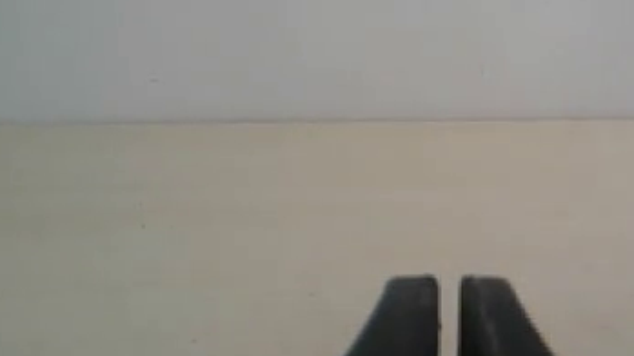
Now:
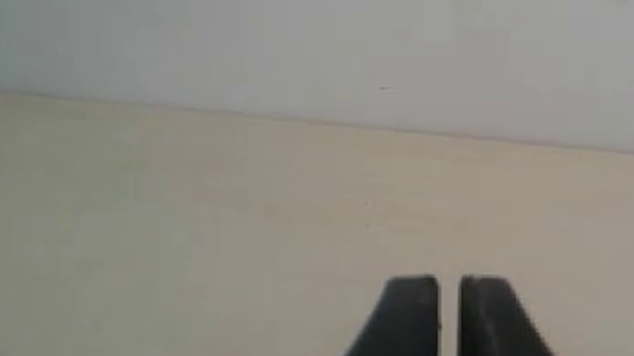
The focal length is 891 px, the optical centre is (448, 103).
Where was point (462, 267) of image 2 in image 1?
[245, 254]
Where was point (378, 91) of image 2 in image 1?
[145, 83]
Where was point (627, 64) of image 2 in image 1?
[400, 32]
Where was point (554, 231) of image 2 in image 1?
[340, 205]
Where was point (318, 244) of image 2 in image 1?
[86, 251]
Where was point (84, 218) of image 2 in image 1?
out of view
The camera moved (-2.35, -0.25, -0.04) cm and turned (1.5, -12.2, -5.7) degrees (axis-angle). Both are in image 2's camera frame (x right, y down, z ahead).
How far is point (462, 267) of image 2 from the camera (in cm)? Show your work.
In image 1: (245, 254)
Lens distortion: small
With the camera's turn undone = (245, 254) rotated by (-1.5, 12.2, 5.7) degrees = (423, 263)
Disparity in x = 423 - 462 = -39 px
Pixels from centre = 423 - 448 = -25 px
Depth = (focal length · move right - pixels from centre · move ahead) / disparity = (891 · (-2.35) - (-25) · (-0.04)) / (-39) = (-2093.85 - 1) / (-39) = -2094.85 / (-39) = 53.7 cm
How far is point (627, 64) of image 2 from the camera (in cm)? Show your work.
In image 1: (400, 32)
Lens distortion: small
With the camera's turn undone = (400, 32) rotated by (-1.5, 12.2, 5.7) degrees = (597, 60)
Disparity in x = 597 - 627 = -30 px
Pixels from centre = 597 - 448 = 149 px
Depth = (focal length · move right - pixels from centre · move ahead) / disparity = (891 · (-2.35) - 149 · (-0.04)) / (-30) = (-2093.85 - (-5.96)) / (-30) = -2087.89 / (-30) = 69.6 cm
